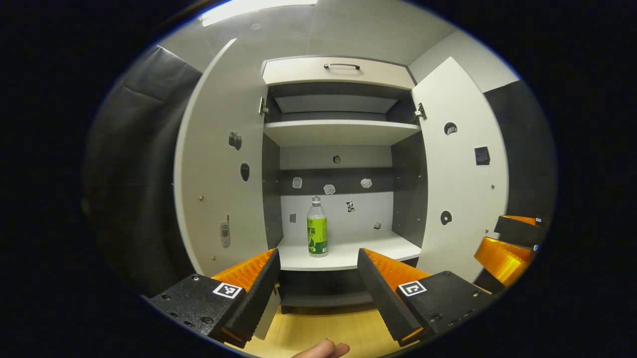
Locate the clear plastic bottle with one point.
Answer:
(317, 226)

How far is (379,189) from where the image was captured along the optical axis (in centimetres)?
64.5

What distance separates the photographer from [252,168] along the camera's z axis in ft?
1.068

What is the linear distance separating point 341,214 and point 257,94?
56.7cm

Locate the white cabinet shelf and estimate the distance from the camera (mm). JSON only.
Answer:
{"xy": [349, 255], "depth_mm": 452}

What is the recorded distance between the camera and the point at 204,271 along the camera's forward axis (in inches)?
5.20

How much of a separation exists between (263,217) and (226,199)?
171mm

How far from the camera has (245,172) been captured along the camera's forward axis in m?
0.295

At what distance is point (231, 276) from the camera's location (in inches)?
3.28

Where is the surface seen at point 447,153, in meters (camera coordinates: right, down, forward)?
(0.317, -0.078, 0.288)

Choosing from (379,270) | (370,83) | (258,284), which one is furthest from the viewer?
(370,83)

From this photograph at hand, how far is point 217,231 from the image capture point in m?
0.187

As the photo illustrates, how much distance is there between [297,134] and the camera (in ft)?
1.616

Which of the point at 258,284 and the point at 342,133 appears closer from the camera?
the point at 258,284

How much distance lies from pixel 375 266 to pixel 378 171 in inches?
23.36

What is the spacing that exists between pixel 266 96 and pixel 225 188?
37.0cm

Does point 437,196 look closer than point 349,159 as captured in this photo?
Yes

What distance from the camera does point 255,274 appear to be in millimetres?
96

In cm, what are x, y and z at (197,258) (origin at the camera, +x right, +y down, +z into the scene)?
(-14.6, 10.6, 12.8)
